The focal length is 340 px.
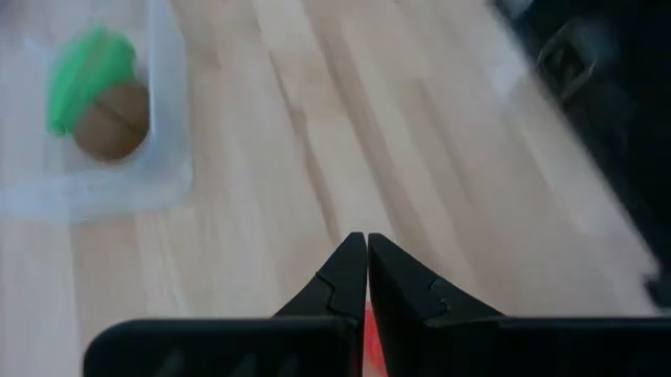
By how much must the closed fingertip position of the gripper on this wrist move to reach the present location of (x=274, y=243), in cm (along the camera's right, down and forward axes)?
(-5.9, 2.0, 14.9)

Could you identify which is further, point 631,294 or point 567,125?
point 567,125

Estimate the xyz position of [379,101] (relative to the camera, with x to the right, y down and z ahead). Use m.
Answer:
(0.037, -0.083, 0.309)

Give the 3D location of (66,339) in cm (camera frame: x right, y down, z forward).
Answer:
(-18.7, 10.2, 23.1)

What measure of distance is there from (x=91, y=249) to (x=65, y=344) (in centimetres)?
6.5

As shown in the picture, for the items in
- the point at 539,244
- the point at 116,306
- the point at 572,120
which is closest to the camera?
the point at 116,306

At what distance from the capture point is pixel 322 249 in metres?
0.258

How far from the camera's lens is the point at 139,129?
0.806 ft

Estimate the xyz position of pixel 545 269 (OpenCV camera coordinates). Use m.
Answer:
(0.159, 0.059, 0.258)

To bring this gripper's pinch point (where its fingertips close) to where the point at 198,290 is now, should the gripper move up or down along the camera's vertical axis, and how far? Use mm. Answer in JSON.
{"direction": "down", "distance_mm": 53}

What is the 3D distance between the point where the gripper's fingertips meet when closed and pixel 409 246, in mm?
160

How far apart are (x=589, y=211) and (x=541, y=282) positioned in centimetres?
7.8

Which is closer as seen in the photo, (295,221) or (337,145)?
(295,221)

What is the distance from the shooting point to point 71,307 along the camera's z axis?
0.784 feet

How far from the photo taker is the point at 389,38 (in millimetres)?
336

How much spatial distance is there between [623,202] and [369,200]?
0.693 ft

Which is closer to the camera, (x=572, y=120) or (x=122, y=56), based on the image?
(x=122, y=56)

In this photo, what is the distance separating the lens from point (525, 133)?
300 mm

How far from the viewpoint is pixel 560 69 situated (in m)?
0.293

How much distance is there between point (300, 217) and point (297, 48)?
171mm

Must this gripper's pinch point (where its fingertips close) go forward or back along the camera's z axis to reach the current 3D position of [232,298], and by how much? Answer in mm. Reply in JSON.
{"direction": "forward", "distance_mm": 134}

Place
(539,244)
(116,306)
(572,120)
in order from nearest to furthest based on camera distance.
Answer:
(116,306)
(539,244)
(572,120)

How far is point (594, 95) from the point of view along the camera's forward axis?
27.2 centimetres

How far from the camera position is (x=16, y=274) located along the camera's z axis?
9.68 inches

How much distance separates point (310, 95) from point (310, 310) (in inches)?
10.72

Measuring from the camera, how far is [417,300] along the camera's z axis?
65 millimetres

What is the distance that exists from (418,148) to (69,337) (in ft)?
0.971
